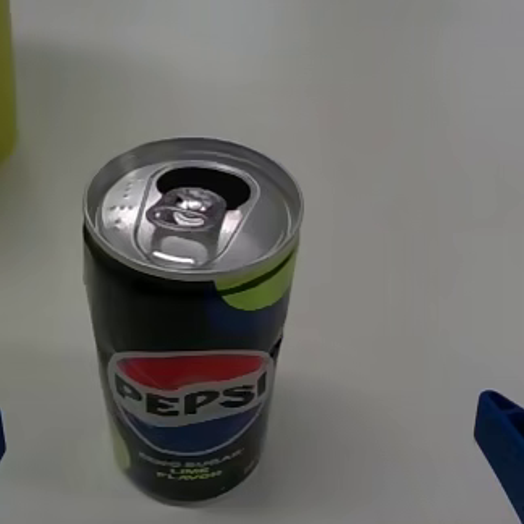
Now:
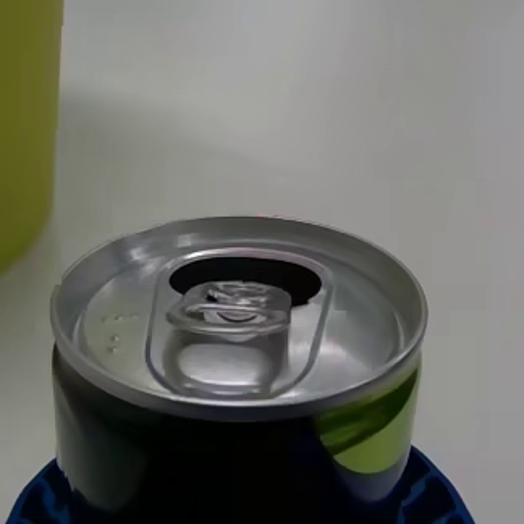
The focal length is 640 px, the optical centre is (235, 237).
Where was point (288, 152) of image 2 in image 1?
[223, 72]
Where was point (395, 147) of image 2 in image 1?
[318, 59]
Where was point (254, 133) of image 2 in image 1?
[191, 60]
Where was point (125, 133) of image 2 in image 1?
[74, 71]
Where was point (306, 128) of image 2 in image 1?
[237, 52]
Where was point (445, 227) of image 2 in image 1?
[366, 115]
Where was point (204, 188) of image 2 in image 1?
[150, 106]
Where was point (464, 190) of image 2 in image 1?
[382, 85]
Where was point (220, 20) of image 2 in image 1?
out of view
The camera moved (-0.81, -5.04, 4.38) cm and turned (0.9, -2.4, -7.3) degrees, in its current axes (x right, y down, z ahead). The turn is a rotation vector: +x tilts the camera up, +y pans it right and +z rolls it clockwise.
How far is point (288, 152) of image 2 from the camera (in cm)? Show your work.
Match in image 1: (223, 72)
Lens distortion: small
Corrected for the turn = (223, 72) rotated by (-0.9, 2.4, 7.3) degrees = (270, 84)
Shift in y = 84 - 152 = -68 px
Pixels from centre = 84 - 237 = -153 px
Depth = (focal length × move down - pixels from centre × move ahead) / shift = (640 × (-5.04) - (-153) × 4.38) / (-68) = (-3225.6 - (-670.14)) / (-68) = -2555.46 / (-68) = 37.6 cm
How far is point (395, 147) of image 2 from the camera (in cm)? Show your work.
Match in image 1: (318, 59)
Lens distortion: small
Corrected for the turn = (318, 59) rotated by (-0.9, 2.4, 7.3) degrees = (366, 82)
Shift in y = 82 - 147 = -65 px
Pixels from centre = 82 - 237 = -155 px
Depth = (focal length × move down - pixels from centre × move ahead) / shift = (640 × (-5.04) - (-155) × 4.38) / (-65) = (-3225.6 - (-678.9)) / (-65) = -2546.7 / (-65) = 39.2 cm
